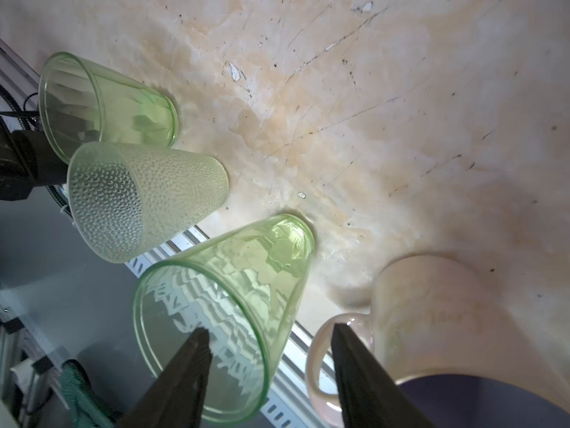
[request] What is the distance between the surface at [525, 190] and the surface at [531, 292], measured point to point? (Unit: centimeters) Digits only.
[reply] 7.0
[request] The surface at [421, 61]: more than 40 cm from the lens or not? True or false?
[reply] false
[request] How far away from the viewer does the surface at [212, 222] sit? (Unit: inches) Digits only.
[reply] 10.6
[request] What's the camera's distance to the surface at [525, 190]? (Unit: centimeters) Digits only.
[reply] 17.2
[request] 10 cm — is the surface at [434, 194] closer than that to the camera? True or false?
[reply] false
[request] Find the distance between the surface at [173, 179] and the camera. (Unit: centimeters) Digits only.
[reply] 17.1
